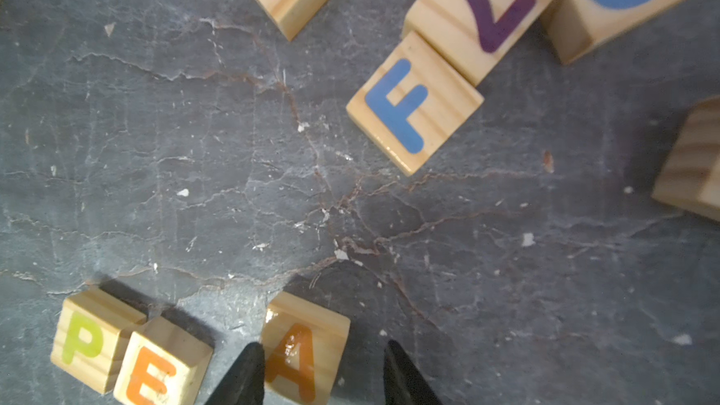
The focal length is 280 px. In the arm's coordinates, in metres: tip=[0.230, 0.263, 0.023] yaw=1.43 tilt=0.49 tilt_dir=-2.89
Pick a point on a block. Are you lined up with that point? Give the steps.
Block: pixel (304, 352)
Spot straight below the gripper: (326, 364)
Gap right in the picture: about -0.008 m
Gap up in the picture: about 0.004 m
Picture right, in the arm's axes = (cos(yaw), sin(yaw)) = (cos(1.43), sin(1.43)) = (0.140, 0.990)
Picture up, in the arm's axes = (-sin(yaw), cos(yaw)) = (-0.990, 0.140)
Move = gap right * picture right + gap up * picture up = -0.008 * (0.140, 0.990) + 0.004 * (-0.990, 0.140) = (-0.005, -0.007) m
New position = tip + move = (0.230, 0.263) + (-0.005, -0.007) = (0.225, 0.256) m
Length of the move = sqrt((-0.005)^2 + (-0.007)^2) = 0.009 m
Lined up (within 0.02 m)? 0.009 < 0.02, so yes
